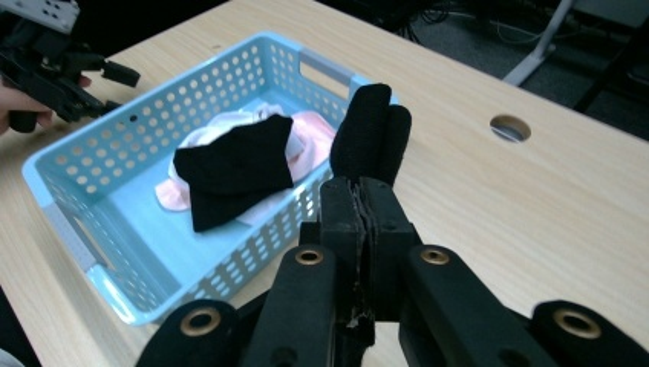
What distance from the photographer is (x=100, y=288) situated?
0.741 ft

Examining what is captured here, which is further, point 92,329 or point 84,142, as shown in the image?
point 84,142

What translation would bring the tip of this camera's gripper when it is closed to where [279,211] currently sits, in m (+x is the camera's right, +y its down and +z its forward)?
(-0.044, 0.016, 0.148)

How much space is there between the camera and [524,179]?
37.4 cm

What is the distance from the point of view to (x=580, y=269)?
31.3 cm

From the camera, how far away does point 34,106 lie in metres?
0.355

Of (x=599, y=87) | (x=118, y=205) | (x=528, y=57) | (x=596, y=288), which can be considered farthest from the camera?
(x=528, y=57)

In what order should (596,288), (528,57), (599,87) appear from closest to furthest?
(596,288) → (599,87) → (528,57)

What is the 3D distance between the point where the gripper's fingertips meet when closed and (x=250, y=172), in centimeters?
23.8

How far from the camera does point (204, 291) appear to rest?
0.251m

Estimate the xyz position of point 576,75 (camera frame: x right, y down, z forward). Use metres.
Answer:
(1.132, -0.483, 1.480)

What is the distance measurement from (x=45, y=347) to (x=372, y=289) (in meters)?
0.341

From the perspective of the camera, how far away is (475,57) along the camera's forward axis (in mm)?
1574

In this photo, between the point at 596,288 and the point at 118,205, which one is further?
the point at 118,205

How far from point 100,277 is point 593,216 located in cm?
45.4

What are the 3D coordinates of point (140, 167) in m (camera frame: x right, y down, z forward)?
(-0.210, -0.018, 0.379)

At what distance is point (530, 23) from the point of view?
1.742 meters

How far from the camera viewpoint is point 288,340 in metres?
0.050

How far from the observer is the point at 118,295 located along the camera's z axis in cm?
22.2

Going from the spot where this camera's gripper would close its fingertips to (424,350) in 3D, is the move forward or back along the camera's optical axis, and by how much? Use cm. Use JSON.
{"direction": "back", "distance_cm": 4.7}

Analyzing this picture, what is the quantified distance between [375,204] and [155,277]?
0.972 feet

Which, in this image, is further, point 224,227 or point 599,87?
point 599,87

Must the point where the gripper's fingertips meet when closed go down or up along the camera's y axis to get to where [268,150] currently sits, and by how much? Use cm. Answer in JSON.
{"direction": "up", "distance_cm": 3.9}

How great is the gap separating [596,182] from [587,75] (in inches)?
58.68

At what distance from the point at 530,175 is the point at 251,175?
12.25 inches

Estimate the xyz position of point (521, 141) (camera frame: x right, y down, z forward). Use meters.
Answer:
(0.251, -0.053, 0.421)

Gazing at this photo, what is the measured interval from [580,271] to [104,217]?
1.573ft
